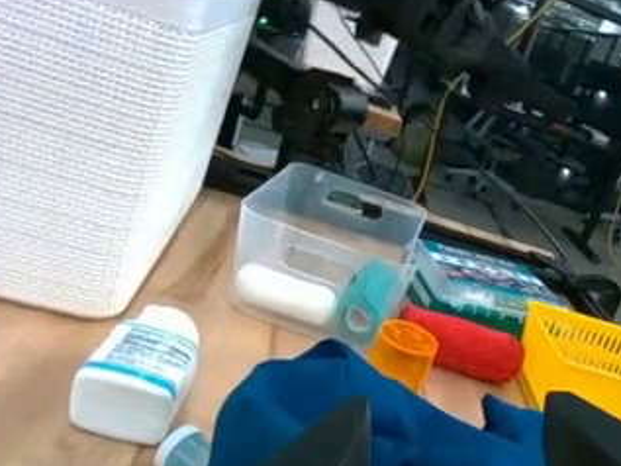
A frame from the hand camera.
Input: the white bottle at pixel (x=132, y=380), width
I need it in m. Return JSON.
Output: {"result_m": 0.050}
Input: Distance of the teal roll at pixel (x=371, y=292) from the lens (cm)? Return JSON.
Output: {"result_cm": 48.4}
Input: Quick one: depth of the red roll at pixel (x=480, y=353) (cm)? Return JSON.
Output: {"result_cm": 51.4}
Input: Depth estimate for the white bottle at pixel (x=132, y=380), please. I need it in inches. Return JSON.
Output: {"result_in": 12.3}
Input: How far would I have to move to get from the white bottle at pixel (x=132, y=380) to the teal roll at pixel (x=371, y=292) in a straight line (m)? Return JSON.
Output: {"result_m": 0.209}
